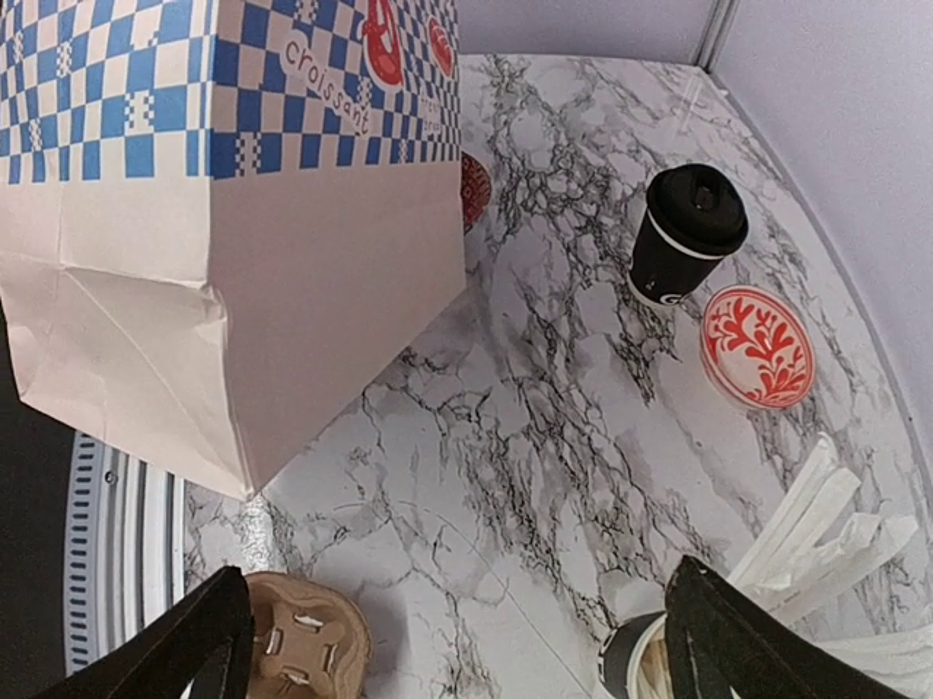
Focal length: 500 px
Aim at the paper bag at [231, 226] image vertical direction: up
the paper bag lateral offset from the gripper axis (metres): left: 0.059
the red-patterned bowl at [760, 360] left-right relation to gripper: right
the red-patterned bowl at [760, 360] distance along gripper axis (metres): 0.292
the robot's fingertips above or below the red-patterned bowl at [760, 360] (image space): below
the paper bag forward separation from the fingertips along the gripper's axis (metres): 0.059
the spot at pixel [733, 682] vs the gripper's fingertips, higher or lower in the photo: lower
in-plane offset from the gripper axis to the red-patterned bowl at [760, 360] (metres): right: 0.279, down: 0.099
